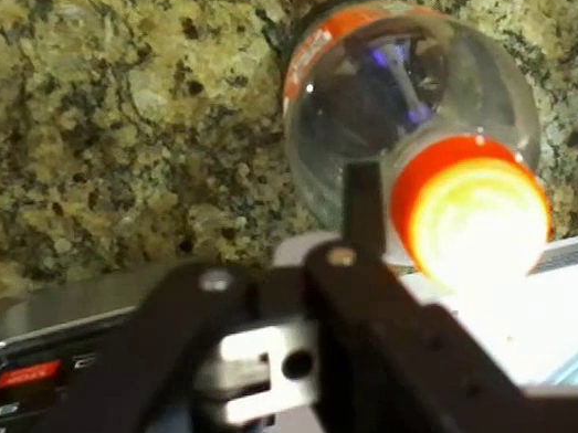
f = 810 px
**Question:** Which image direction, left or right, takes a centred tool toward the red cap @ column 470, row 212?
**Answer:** right

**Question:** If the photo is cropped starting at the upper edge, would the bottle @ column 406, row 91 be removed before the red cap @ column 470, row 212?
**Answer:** yes

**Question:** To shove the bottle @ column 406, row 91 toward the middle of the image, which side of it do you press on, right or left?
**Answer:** right

